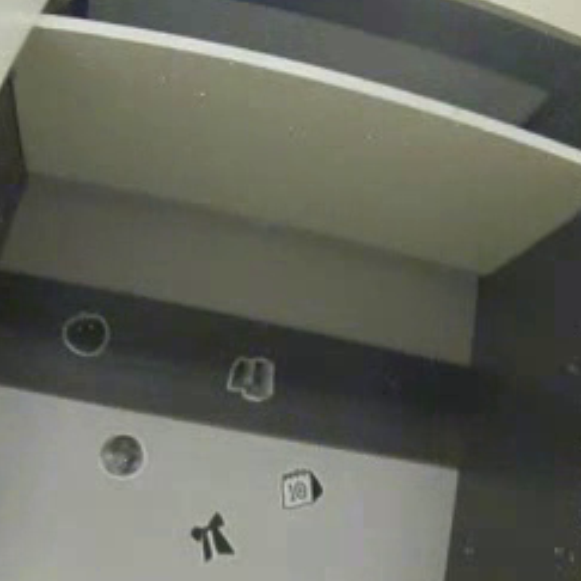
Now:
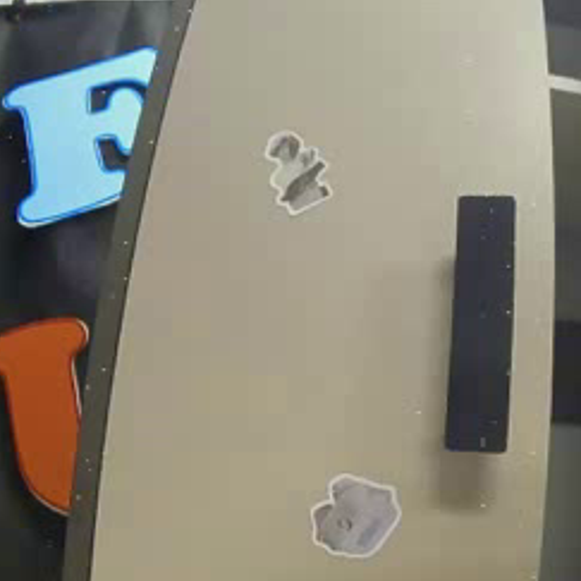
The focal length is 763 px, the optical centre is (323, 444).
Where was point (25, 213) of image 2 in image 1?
out of view
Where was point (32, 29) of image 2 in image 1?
out of view
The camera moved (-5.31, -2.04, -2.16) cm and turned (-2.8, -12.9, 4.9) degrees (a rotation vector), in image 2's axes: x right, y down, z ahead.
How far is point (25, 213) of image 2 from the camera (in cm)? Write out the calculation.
Same point in image 1: out of view, so can't triangulate
Depth by eye ≈ 103.5 cm
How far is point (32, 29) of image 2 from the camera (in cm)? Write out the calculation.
Same point in image 1: out of view, so can't triangulate
Depth by eye ≈ 110.2 cm
